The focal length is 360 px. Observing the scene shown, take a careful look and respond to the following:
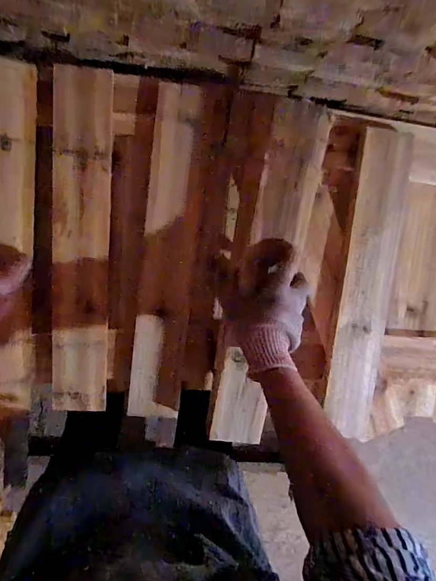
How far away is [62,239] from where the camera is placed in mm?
512

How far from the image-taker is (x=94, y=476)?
544 millimetres

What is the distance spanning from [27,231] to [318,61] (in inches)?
17.80

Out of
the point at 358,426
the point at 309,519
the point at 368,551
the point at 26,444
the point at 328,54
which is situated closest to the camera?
the point at 368,551

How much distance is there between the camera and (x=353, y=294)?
23.84 inches

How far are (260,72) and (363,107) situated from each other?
171mm

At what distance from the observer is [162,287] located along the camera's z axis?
57.0 cm

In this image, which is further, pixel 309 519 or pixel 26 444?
pixel 26 444

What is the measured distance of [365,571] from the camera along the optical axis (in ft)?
0.973

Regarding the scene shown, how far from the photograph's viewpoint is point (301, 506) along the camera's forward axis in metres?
0.391

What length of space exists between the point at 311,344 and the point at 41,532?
1.596ft

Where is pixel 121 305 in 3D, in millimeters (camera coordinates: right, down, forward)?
(-160, 23, 562)

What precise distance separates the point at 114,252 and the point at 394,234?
441mm

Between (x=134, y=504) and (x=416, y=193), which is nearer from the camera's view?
(x=134, y=504)

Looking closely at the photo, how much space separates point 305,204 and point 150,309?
285mm

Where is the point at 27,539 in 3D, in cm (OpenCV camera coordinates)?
(-24.5, 31.8, 43.5)

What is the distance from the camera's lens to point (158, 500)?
0.556 metres

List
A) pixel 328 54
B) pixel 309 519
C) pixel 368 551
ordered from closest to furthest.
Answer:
pixel 368 551 → pixel 309 519 → pixel 328 54

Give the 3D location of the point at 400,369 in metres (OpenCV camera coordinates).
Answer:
(0.307, 0.136, 0.669)

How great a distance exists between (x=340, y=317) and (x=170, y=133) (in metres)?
0.396

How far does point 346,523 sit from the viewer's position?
13.65 inches

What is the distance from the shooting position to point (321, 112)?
505 millimetres

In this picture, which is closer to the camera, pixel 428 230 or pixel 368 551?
pixel 368 551
